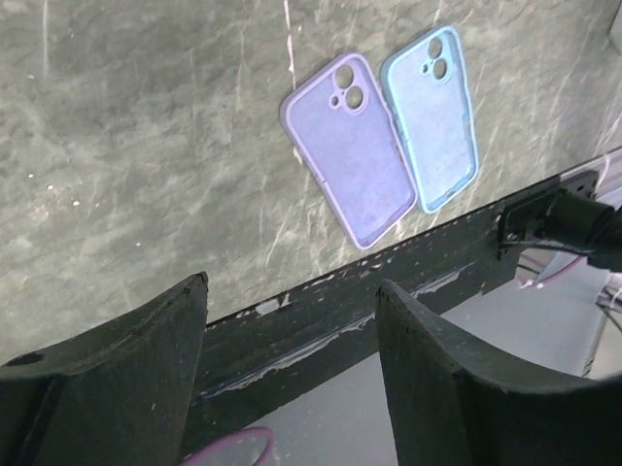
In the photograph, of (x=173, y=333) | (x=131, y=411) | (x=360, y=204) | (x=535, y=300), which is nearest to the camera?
(x=131, y=411)

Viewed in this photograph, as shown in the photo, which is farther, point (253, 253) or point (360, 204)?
point (360, 204)

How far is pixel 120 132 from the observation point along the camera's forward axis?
237 millimetres

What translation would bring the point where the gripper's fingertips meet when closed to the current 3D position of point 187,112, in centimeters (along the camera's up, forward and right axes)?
(9.1, 10.3, -6.8)

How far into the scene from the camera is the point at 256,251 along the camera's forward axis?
317 millimetres

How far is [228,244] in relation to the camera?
301 mm

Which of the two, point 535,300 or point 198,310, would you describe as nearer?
point 198,310

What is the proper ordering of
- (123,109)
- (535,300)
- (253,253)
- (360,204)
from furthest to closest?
(535,300) → (360,204) → (253,253) → (123,109)

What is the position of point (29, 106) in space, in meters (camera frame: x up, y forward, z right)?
(0.064, 0.209, -0.142)

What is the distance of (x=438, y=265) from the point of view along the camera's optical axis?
45.1cm

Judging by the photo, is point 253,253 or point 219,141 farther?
point 253,253

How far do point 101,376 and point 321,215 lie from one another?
0.273 metres

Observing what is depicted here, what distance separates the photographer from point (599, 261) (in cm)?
46.7

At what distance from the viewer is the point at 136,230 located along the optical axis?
0.262 m

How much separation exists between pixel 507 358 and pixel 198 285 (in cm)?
9.4

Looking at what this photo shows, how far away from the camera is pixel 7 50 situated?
197 mm

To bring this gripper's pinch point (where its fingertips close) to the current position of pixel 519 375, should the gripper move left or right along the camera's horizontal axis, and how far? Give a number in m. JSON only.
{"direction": "right", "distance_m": 0.040}

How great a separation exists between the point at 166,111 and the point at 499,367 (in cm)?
23.0

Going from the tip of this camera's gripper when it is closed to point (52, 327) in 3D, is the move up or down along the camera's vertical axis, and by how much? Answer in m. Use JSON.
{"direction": "down", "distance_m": 0.040}

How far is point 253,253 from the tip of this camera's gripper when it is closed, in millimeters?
171

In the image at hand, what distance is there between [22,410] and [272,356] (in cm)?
32.3

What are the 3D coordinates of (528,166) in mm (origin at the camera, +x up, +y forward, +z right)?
(76, 478, 248)

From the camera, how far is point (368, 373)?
0.449 m

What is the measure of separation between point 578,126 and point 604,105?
5.5 centimetres

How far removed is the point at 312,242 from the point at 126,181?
15.1 cm

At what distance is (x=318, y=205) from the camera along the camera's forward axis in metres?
0.333

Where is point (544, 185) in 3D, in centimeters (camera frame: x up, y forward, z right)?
(5.8, 51.3, 28.7)
